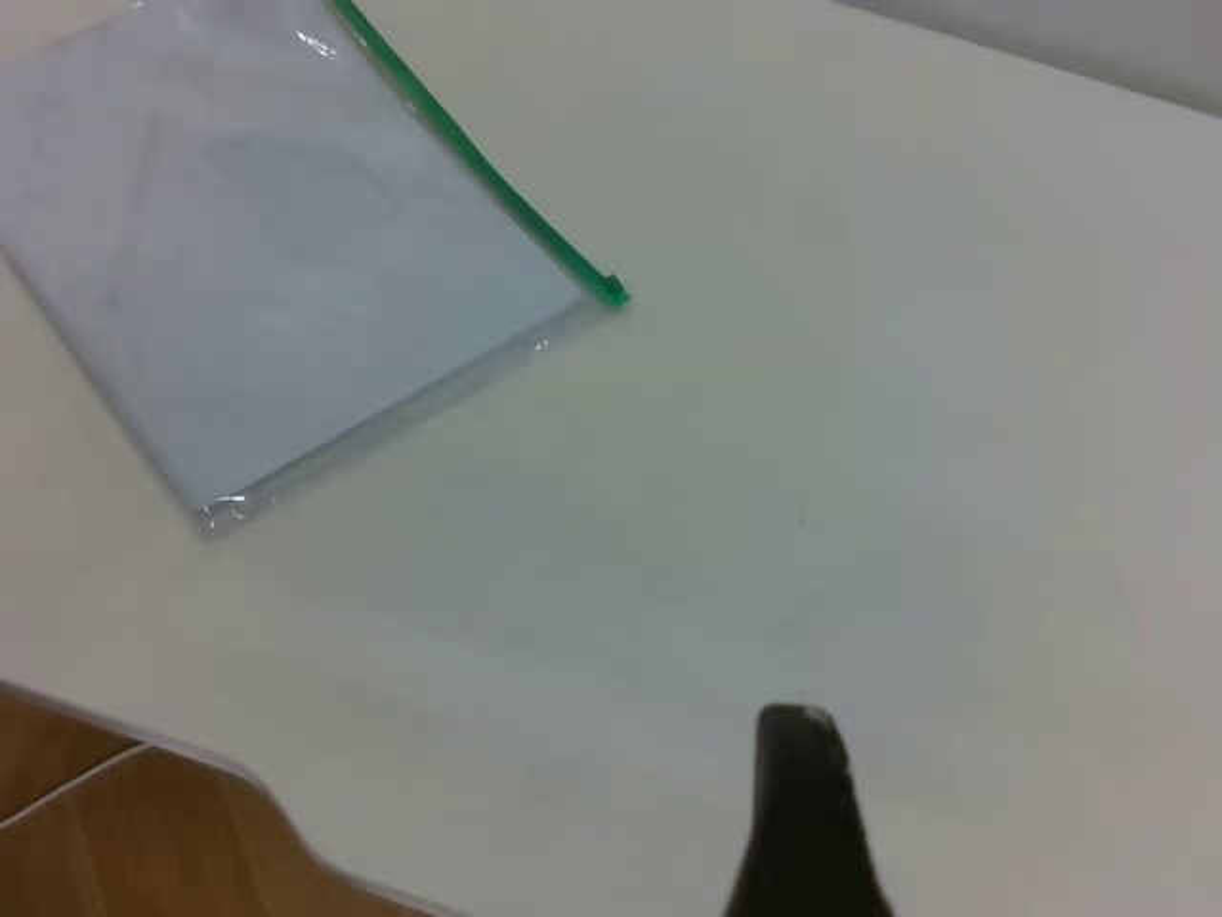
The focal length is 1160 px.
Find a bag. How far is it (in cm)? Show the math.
Position in the image: (289, 268)
Endpoints: (57, 330), (443, 110)
Size in the image = √((443 - 57)² + (330 - 110)²) = 444 px
Actual size ≈ 23.7 cm
Distance from the camera = focal length · actual size / size in the image = 1160 · 23.7 / 444 = 61.9 cm
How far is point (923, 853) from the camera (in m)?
0.464
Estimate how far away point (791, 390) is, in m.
0.577
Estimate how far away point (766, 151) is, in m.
0.663
